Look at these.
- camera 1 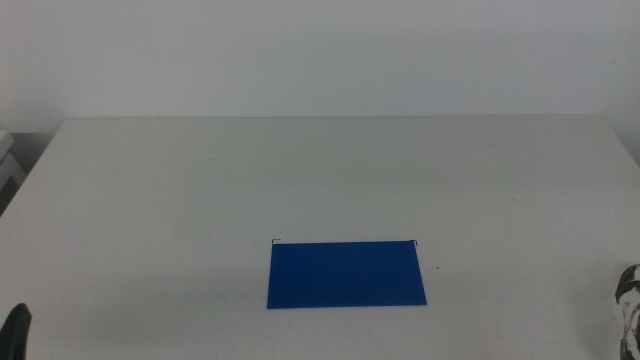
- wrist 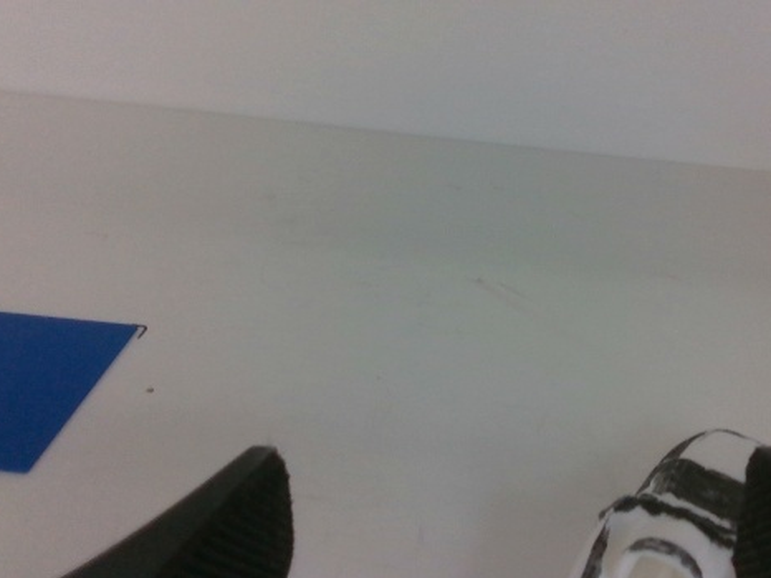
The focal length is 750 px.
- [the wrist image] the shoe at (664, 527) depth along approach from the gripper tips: 7.1 cm
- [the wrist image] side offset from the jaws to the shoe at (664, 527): right: 4.5 cm
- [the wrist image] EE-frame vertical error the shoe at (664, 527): down: 5.8 cm
